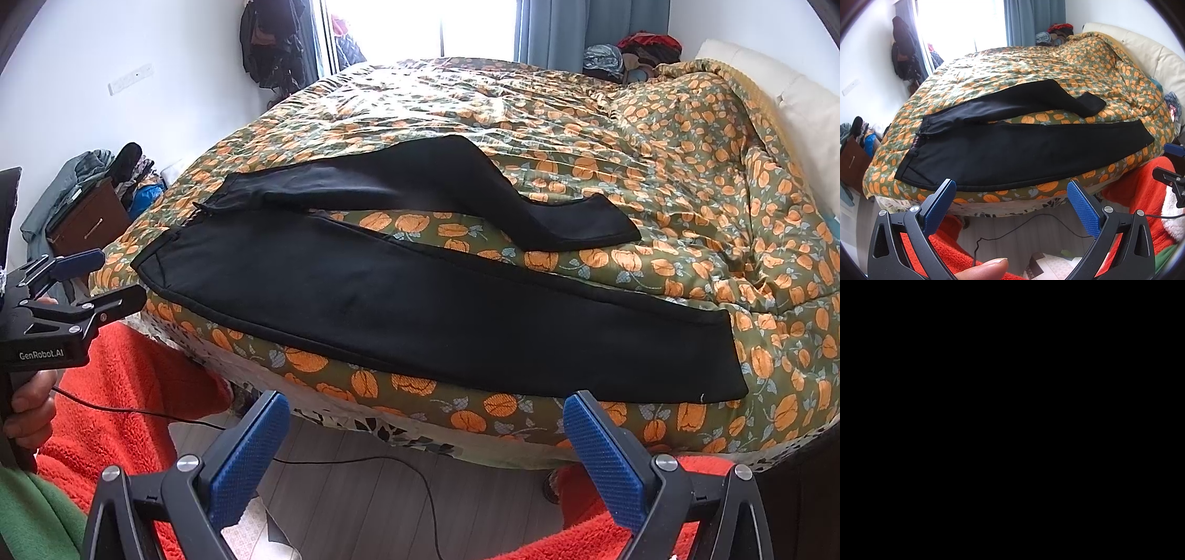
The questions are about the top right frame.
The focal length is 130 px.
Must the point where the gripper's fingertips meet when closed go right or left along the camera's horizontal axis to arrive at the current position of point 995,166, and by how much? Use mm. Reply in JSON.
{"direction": "left", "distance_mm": 37}

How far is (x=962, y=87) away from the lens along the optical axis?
697 mm

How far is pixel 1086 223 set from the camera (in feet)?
0.222

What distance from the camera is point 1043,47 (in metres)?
1.387

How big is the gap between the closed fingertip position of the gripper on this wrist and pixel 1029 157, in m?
0.203

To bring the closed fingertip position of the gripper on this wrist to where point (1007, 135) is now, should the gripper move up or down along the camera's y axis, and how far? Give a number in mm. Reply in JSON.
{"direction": "up", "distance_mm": 57}

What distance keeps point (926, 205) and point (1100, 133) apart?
47.0 centimetres

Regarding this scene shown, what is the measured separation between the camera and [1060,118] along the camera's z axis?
43.4cm

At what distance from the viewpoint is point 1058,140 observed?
0.358m

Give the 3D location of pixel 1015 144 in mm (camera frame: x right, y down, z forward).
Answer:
(14, 6, 359)

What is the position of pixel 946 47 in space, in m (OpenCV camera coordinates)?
(-1.533, -2.253, 2.285)

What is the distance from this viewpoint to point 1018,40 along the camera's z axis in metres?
1.835

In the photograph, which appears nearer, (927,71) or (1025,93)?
(1025,93)

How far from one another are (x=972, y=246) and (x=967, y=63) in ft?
4.957

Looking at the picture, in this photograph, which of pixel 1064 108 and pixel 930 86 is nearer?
pixel 1064 108

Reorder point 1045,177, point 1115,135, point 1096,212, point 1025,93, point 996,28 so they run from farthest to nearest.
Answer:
1. point 996,28
2. point 1025,93
3. point 1115,135
4. point 1045,177
5. point 1096,212

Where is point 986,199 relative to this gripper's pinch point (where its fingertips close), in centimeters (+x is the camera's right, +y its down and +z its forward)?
(-5.6, 9.7, 15.6)

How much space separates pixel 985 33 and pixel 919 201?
288.9 cm

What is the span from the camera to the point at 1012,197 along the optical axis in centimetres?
28.8

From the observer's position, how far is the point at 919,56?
1.702m

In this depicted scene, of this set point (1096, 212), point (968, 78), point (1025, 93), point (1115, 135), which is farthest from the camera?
point (968, 78)

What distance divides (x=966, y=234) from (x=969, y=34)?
3.150m

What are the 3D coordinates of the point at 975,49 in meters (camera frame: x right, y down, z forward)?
(-0.749, -1.946, 2.229)

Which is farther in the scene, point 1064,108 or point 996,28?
point 996,28

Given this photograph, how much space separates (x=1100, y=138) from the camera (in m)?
0.355

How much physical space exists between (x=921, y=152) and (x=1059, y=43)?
2.653 meters

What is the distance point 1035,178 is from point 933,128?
0.396 meters
